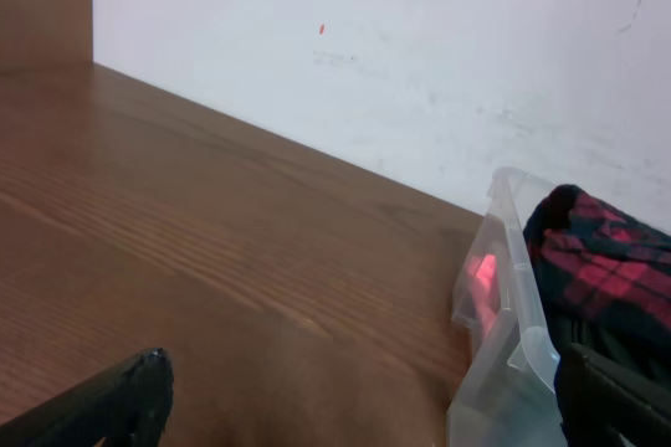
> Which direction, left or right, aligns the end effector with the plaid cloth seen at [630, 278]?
right
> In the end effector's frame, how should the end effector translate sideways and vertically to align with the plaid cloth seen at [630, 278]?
17.7 centimetres to the right, 7.3 centimetres down
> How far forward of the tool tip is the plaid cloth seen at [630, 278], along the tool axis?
14.6 centimetres
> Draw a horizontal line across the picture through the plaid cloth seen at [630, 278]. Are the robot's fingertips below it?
yes
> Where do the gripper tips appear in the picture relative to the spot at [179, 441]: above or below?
above
